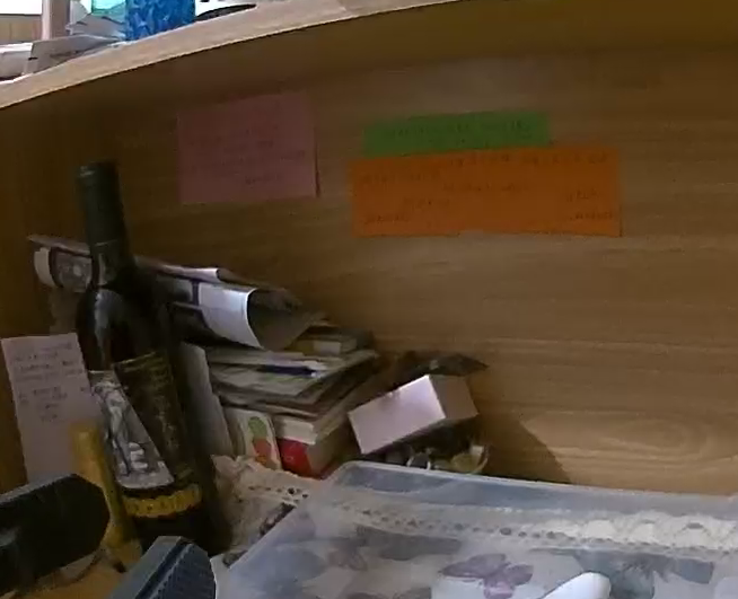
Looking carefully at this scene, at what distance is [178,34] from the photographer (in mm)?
327

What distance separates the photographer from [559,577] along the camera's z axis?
402 millimetres

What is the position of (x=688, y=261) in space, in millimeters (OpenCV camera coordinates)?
(216, -29, 440)

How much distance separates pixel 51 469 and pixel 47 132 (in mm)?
288

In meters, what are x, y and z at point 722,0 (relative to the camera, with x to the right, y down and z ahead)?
(0.146, -0.134, 0.254)

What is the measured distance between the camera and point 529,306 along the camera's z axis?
0.503m

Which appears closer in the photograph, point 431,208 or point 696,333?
point 696,333

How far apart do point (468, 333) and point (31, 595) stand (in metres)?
0.402

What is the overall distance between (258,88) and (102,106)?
0.130m

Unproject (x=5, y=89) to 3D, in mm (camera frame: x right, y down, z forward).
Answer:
(-246, -139, 403)

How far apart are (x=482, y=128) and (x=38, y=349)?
38.3cm

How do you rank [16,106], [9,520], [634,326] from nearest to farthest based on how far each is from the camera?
[9,520], [16,106], [634,326]

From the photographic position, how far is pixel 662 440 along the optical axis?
0.477m

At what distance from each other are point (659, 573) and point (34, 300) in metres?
0.526

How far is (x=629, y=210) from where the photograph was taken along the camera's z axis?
0.452 metres

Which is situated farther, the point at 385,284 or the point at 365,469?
the point at 385,284

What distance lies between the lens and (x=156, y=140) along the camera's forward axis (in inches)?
24.69

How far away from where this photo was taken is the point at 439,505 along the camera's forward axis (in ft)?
1.429

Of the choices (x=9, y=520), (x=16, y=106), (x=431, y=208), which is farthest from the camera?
(x=431, y=208)

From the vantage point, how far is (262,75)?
18.46 inches

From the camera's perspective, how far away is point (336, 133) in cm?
54.1

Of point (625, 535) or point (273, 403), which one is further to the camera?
point (273, 403)

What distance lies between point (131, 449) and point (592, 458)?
0.341 meters
